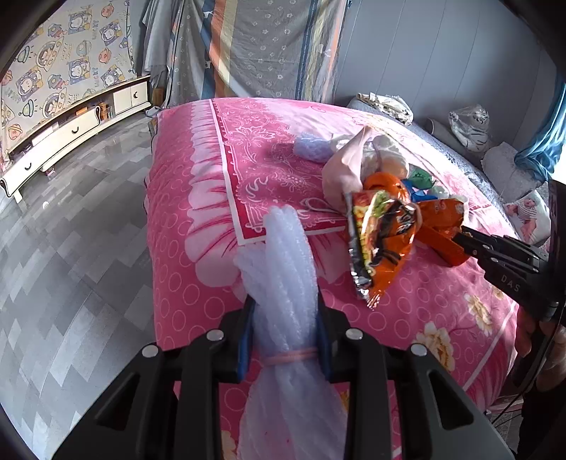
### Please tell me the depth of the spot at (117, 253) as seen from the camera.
roughly 72.2 centimetres

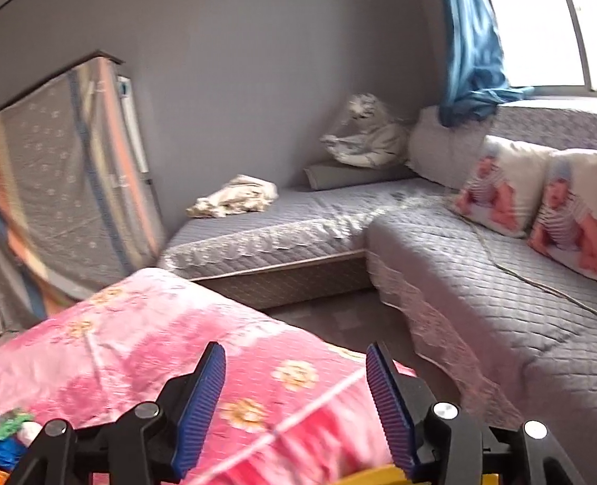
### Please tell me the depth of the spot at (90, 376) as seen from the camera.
roughly 40.3 centimetres

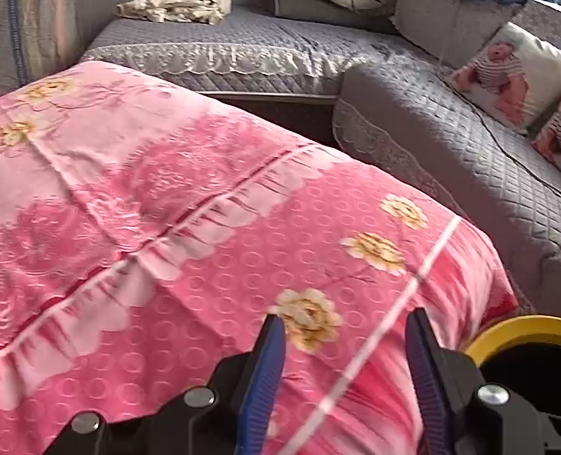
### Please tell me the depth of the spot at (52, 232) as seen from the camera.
roughly 30.0 centimetres

